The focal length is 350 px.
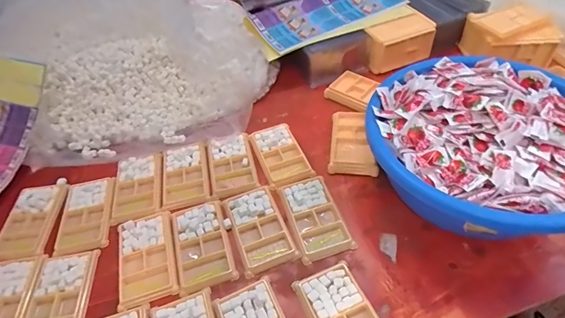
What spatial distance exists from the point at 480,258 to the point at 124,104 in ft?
2.273

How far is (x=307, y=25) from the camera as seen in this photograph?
78.4cm

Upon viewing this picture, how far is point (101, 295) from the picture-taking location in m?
0.478

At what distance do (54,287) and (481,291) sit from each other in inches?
22.40

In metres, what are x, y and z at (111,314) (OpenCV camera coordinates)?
(-0.224, 0.204, 0.458)

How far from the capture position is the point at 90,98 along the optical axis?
70.3 centimetres

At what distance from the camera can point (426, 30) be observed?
2.445ft

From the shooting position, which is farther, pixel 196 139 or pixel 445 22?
pixel 445 22

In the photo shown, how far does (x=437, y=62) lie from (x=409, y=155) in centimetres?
21.7

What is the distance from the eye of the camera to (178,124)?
693mm

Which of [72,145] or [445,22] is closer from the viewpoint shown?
[72,145]

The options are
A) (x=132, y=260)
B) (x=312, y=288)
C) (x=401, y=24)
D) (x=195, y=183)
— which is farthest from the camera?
(x=401, y=24)

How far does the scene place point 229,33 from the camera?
797 mm

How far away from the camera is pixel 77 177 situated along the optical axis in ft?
2.082

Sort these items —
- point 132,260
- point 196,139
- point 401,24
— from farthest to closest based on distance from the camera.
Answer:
point 401,24
point 196,139
point 132,260

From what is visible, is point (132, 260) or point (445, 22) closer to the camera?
point (132, 260)

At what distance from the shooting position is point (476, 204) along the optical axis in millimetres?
418

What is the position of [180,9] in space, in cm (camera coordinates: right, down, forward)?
(-26.6, -38.8, 90.7)

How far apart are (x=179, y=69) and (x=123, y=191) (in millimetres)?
319

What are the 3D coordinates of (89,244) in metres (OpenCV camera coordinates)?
(-0.294, 0.130, 0.530)

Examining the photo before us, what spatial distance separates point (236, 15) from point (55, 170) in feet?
1.854

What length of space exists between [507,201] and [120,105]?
0.692 metres

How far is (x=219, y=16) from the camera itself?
86.3cm
